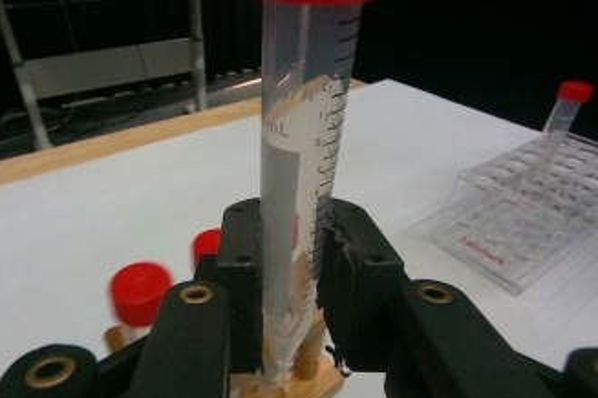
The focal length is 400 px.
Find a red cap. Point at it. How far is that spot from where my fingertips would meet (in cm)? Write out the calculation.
Where the fingertips would meet: at (288, 246), depth ≈ 11.4 cm
Red cap: at (141, 278), depth ≈ 12.8 cm
Ahead = object depth - fingertip depth = 12.8 - 11.4 = 1.4 cm
Right of the fingertips ≈ -4.6 cm
Down from the fingertips ≈ 1.1 cm
Distance = √(ahead² + right² + down²) = √(1.4² + (-4.6)² + 1.1²) = 4.9 cm
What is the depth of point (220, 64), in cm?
244.7
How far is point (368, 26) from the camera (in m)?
1.34
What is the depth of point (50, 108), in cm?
203.2
